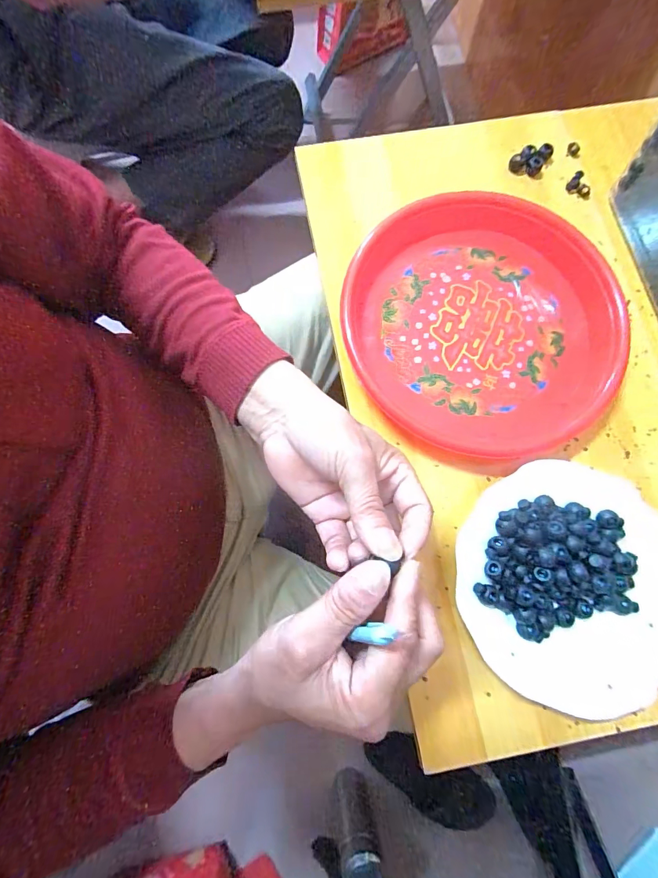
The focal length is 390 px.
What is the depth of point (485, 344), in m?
0.348
